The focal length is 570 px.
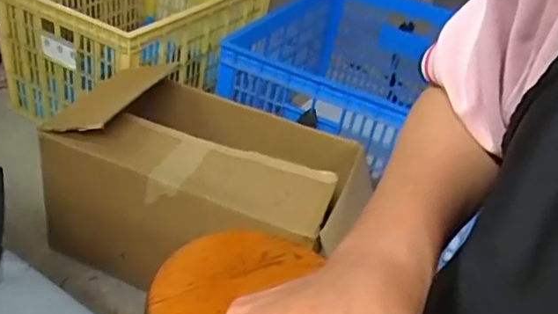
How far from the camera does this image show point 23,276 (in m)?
0.466

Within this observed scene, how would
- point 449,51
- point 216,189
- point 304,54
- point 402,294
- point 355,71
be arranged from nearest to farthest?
point 402,294 < point 449,51 < point 216,189 < point 304,54 < point 355,71

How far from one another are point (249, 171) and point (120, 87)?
1.527 ft

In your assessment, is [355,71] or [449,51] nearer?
[449,51]

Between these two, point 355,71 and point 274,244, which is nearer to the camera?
point 274,244

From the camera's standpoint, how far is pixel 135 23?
274.8cm

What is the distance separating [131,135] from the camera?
1382mm

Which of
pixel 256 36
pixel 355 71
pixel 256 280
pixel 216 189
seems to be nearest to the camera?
pixel 256 280

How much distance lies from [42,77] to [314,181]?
1244 mm

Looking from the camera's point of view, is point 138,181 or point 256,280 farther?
point 138,181

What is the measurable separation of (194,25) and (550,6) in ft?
5.691

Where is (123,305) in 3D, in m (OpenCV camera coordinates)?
(-0.418, 0.401, 1.476)

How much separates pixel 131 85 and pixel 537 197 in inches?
56.43

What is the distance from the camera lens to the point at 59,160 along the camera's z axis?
4.668ft

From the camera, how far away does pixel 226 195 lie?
51.68 inches

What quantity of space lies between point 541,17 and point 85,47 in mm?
1813

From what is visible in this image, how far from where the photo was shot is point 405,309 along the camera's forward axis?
0.800 ft

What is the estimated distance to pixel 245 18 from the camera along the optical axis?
87.43 inches

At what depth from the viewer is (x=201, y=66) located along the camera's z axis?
211.2 cm

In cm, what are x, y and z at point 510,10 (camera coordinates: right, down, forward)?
(10.7, -6.9, 28.9)

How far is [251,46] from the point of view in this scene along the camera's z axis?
5.924 ft

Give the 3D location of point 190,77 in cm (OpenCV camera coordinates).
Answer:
(-32.2, -28.6, 203.5)

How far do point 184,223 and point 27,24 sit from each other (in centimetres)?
121.6
